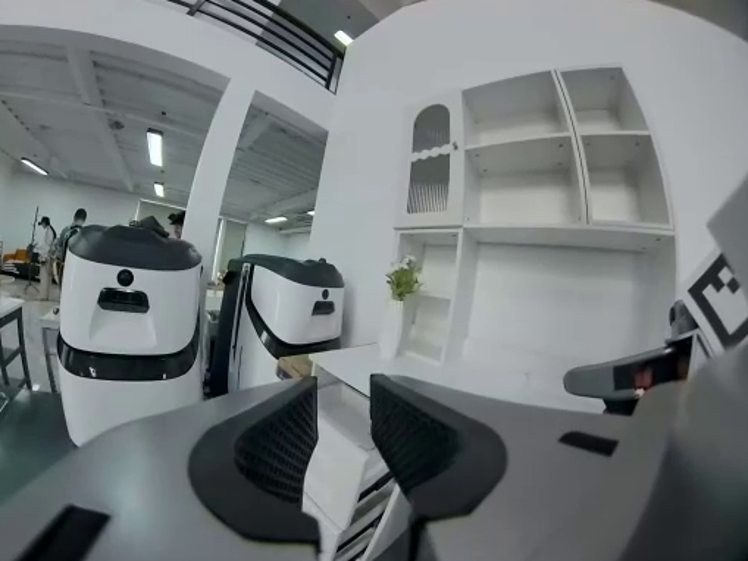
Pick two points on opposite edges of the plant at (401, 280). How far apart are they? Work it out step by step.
Real size ≈ 12.8 cm
Edges: (391, 289), (420, 266)
Size in pixels = √((420 - 391)² + (289 - 266)²) = 37 px
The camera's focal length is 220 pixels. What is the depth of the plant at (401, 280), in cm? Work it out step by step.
Depth = focal length · real size / size in pixels = 220 · 12.8 / 37 = 76.1 cm
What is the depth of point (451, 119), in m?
0.760
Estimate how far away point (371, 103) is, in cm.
151.8
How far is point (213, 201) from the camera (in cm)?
132.4
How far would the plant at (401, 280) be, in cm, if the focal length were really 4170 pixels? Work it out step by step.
Depth = focal length · real size / size in pixels = 4170 · 12.8 / 37 = 1442.6 cm
